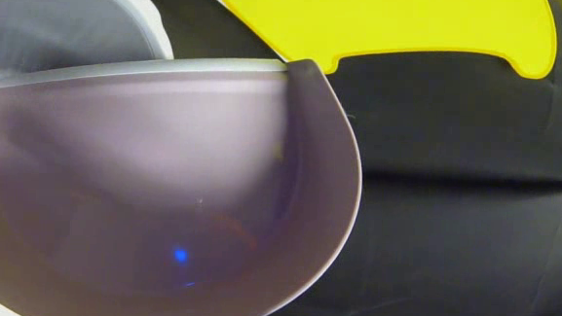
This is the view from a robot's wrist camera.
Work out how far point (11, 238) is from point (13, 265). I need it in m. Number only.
0.022
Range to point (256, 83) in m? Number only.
0.181
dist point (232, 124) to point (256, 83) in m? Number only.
0.033
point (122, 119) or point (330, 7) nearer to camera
point (122, 119)
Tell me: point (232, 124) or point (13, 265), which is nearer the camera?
point (13, 265)
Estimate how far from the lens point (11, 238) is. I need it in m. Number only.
0.108
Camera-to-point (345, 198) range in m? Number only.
0.156
